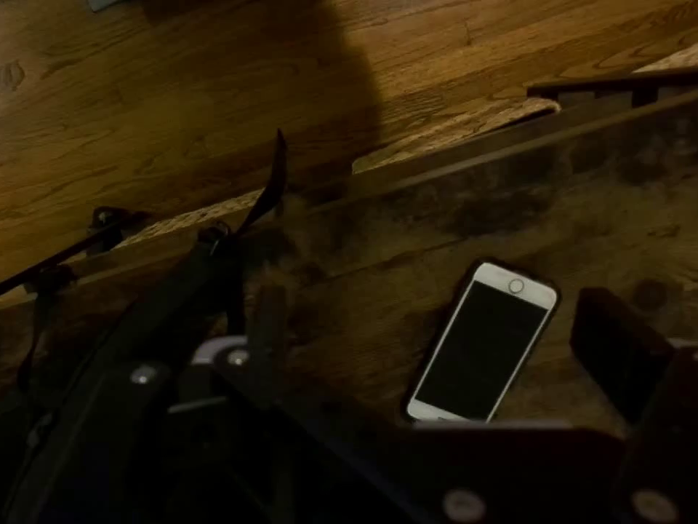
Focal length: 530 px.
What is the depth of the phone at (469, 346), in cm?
40.5
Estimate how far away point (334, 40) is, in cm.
105.9
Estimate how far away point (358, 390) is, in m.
0.422
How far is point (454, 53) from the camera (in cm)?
105.8
